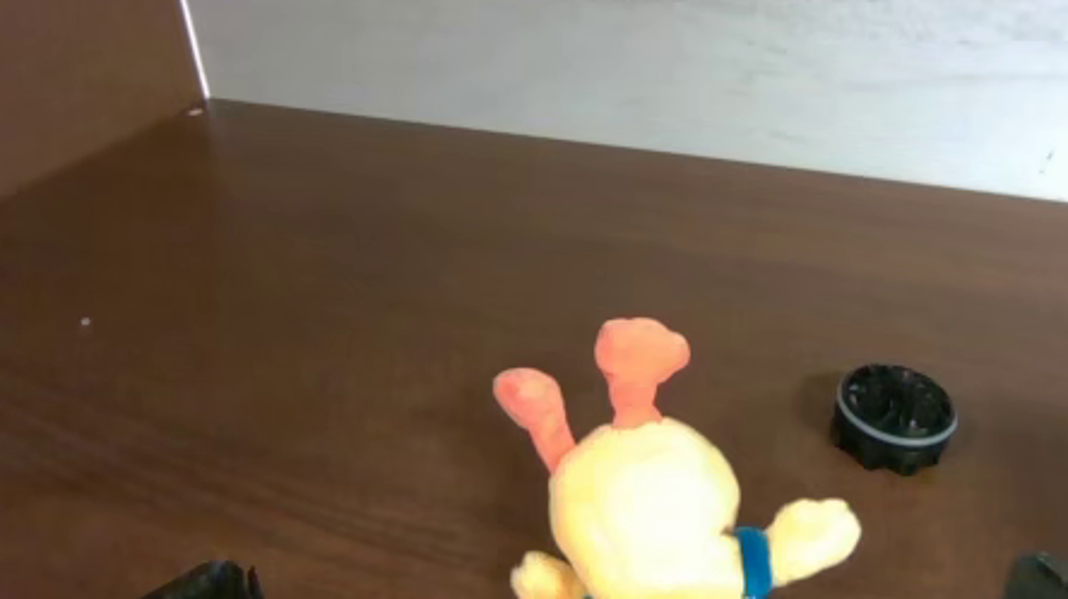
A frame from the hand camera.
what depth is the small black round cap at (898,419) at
Roughly 35.2 cm from the viewpoint.
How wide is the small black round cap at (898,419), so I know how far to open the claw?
5.1 cm wide.
